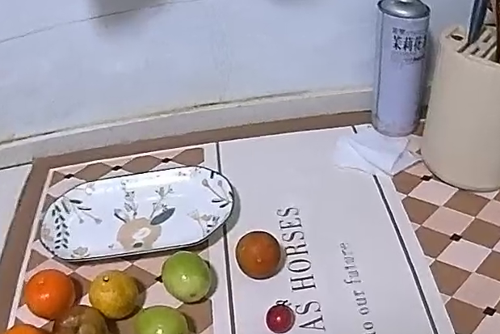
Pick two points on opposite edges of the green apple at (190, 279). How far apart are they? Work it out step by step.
Physical size ~ 6.1 cm
Opposite edges: (169, 258), (206, 295)
Size in the image = sqrt((206 - 169)**2 + (295 - 258)**2) = 52 px
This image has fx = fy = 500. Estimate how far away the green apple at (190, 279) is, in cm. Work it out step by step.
Distance from the camera = focal length * physical size / size in the image = 500 * 6.1 / 52 = 58.7 cm
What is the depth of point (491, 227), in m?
0.617
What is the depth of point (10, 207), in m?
0.747
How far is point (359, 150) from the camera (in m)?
0.739
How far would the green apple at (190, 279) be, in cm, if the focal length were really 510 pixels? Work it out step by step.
Distance from the camera = focal length * physical size / size in the image = 510 * 6.1 / 52 = 59.8 cm
